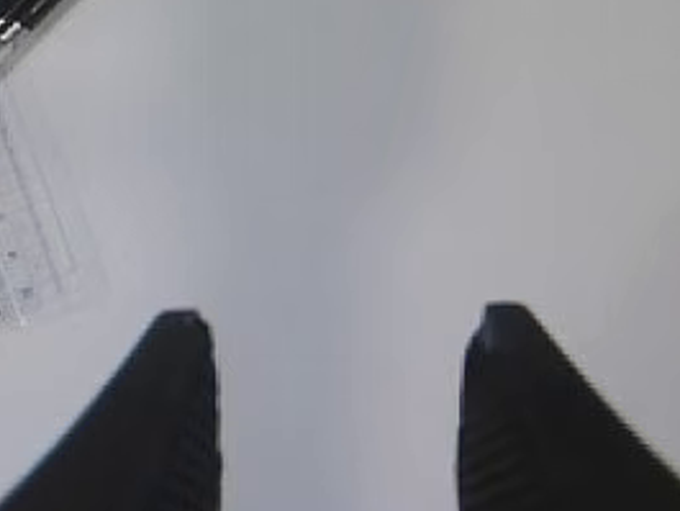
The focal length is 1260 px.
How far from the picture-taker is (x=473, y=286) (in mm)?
337

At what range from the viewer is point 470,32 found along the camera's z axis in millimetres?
332

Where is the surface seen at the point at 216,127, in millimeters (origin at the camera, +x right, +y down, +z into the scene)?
(-33, -34, 333)

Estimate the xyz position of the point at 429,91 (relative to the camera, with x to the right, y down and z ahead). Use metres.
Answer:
(0.024, -0.044, 0.333)

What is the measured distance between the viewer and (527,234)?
1.103ft

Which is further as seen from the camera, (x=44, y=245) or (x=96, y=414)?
(x=44, y=245)

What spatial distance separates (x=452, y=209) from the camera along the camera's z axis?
0.34 metres

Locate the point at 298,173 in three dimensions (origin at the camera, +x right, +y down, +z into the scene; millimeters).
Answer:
(-11, -22, 334)

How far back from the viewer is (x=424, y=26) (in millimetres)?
332

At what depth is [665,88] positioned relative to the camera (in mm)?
335

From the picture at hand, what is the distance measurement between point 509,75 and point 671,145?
0.05 metres

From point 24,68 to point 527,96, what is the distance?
0.440 feet

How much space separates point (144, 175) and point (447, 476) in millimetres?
112

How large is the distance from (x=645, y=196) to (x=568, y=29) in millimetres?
49

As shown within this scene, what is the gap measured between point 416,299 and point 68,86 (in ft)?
0.35

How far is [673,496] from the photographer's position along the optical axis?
8.7cm

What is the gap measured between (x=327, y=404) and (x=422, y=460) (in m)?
0.03

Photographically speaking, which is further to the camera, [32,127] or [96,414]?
[32,127]

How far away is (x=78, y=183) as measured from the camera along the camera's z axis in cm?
33.3

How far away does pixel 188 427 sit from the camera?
3.90 inches
